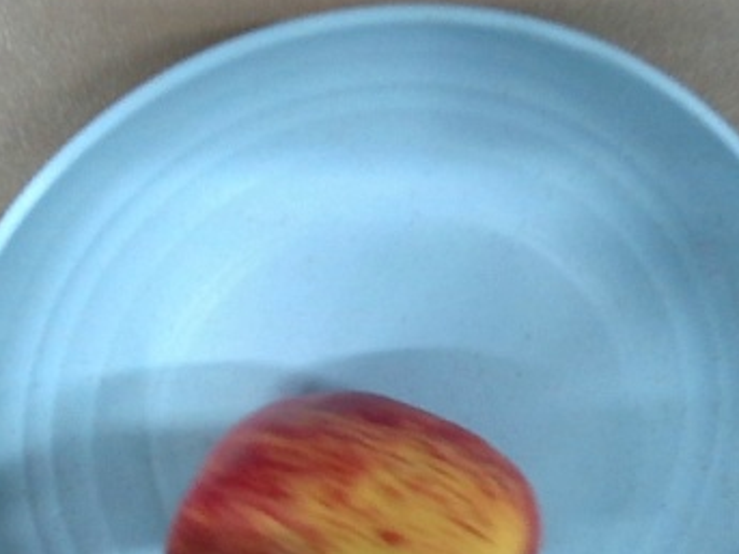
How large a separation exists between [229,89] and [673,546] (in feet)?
0.512

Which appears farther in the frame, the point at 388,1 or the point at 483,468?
the point at 388,1

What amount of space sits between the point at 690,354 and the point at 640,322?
16mm

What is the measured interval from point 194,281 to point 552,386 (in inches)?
3.44

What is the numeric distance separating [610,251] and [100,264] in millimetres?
112

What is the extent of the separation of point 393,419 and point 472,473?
18 millimetres

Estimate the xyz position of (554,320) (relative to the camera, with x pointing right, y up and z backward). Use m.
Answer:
(0.044, -0.010, -0.195)

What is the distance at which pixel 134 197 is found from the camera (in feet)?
0.565

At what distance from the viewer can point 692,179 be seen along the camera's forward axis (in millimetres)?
181

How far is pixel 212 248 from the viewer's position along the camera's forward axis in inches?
7.12

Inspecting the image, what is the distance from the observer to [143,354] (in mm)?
184

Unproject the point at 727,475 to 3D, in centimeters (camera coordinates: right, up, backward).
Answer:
(9.1, -5.0, -20.4)

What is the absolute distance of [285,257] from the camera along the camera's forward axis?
0.184 m

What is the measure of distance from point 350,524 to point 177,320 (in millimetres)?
66

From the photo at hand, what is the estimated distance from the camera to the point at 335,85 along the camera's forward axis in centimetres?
17.2

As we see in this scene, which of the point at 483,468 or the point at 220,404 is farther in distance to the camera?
the point at 220,404

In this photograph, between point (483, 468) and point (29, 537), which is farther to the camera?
point (29, 537)

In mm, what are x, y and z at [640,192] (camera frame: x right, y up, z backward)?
(61, 19, -185)

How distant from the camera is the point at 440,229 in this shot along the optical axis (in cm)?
18.7

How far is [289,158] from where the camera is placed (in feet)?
0.584

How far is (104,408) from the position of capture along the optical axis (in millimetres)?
184
